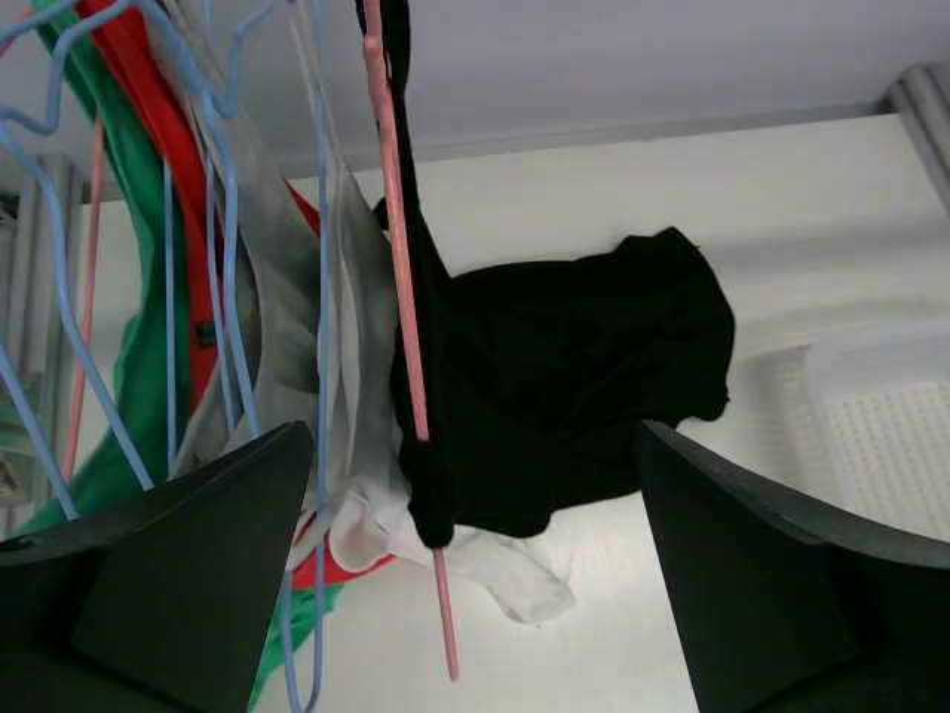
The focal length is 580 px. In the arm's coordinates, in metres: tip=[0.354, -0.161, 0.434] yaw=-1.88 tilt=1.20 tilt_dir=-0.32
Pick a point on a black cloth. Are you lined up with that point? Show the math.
Black cloth: pixel (549, 355)
Spot straight below the gripper: (466, 518)
Error right in the picture ~ 0.082 m
Error up in the picture ~ 0.158 m
Picture right, in the arm's axes = (cos(yaw), sin(yaw)) = (cos(-1.88), sin(-1.88)) = (-0.304, -0.953)
Picture up, in the arm's axes = (-sin(yaw), cos(yaw)) = (0.953, -0.304)
Move = error right * picture right + error up * picture up = 0.082 * (-0.304, -0.953) + 0.158 * (0.953, -0.304) = (0.126, -0.126) m
New position = tip + move = (0.354, -0.161) + (0.126, -0.126) = (0.480, -0.287) m
Length of the move = sqrt(0.126**2 + (-0.126)**2) = 0.178 m
Lined up (within 0.02 m)? 0.178 >= 0.02, so no
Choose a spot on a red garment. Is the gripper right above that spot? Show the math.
Red garment: pixel (123, 45)
Spot straight below the gripper: (466, 518)
Error right in the picture ~ -0.165 m
Error up in the picture ~ 0.197 m
Picture right, in the arm's axes = (cos(yaw), sin(yaw)) = (cos(-1.88), sin(-1.88)) = (-0.304, -0.953)
Picture up, in the arm's axes = (-sin(yaw), cos(yaw)) = (0.953, -0.304)
Move = error right * picture right + error up * picture up = -0.165 * (-0.304, -0.953) + 0.197 * (0.953, -0.304) = (0.238, 0.097) m
New position = tip + move = (0.354, -0.161) + (0.238, 0.097) = (0.592, -0.064) m
Length of the move = sqrt(0.238**2 + 0.097**2) = 0.257 m
Lined up (within 0.02 m)? 0.257 >= 0.02, so no
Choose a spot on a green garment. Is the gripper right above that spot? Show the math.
Green garment: pixel (104, 482)
Spot straight below the gripper: (466, 518)
Error right in the picture ~ -0.181 m
Error up in the picture ~ 0.003 m
Picture right, in the arm's axes = (cos(yaw), sin(yaw)) = (cos(-1.88), sin(-1.88)) = (-0.304, -0.953)
Picture up, in the arm's axes = (-sin(yaw), cos(yaw)) = (0.953, -0.304)
Move = error right * picture right + error up * picture up = -0.181 * (-0.304, -0.953) + 0.003 * (0.953, -0.304) = (0.058, 0.172) m
New position = tip + move = (0.354, -0.161) + (0.058, 0.172) = (0.412, 0.011) m
Length of the move = sqrt(0.058**2 + 0.172**2) = 0.182 m
Lined up (within 0.02 m)? 0.182 >= 0.02, so no
